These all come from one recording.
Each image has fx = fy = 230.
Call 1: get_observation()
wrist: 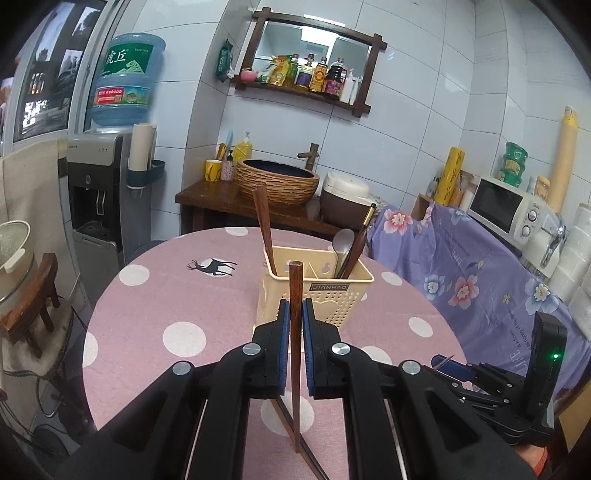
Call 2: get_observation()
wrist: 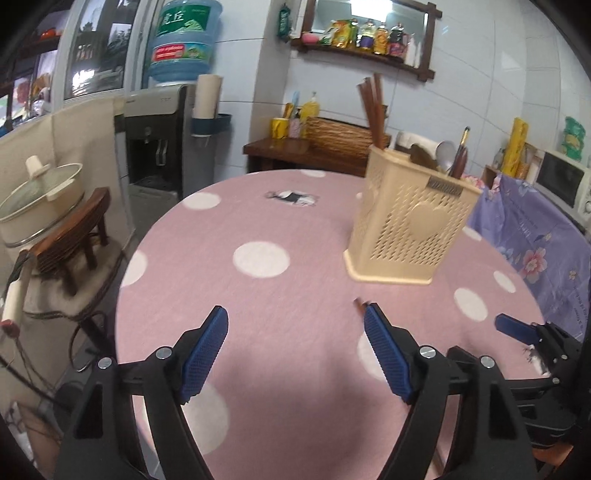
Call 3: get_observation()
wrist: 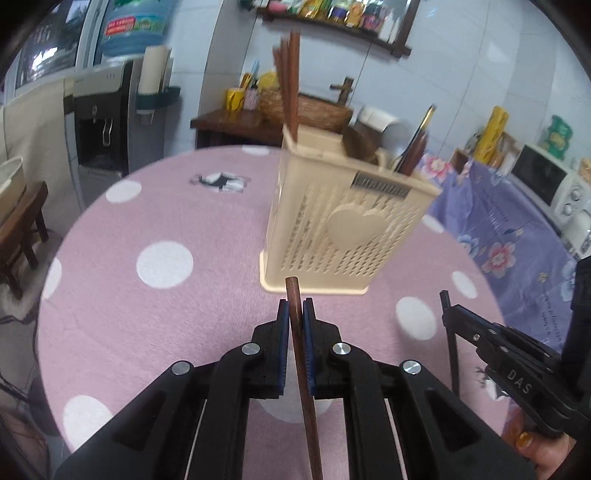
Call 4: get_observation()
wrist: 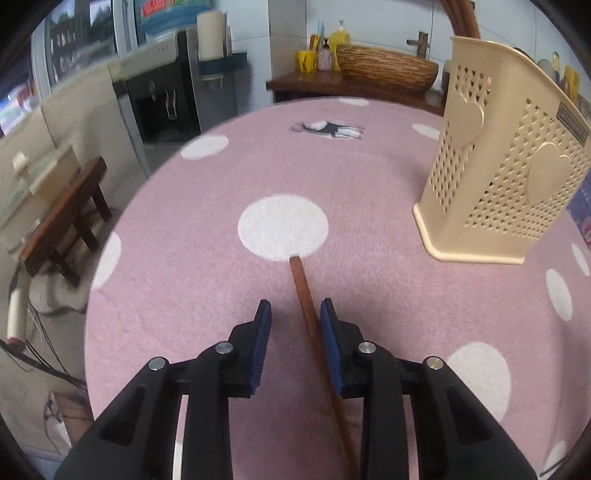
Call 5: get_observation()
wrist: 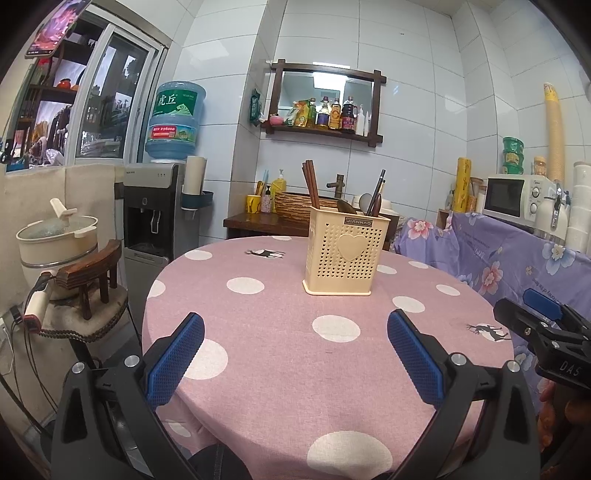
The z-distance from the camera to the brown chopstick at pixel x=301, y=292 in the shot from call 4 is 138 millimeters.
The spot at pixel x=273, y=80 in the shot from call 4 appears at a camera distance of 626 millimeters.
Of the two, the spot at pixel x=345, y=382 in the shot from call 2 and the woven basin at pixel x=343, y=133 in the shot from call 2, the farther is the woven basin at pixel x=343, y=133 in the shot from call 2.
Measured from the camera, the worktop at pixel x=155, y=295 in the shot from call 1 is 356 millimeters away.
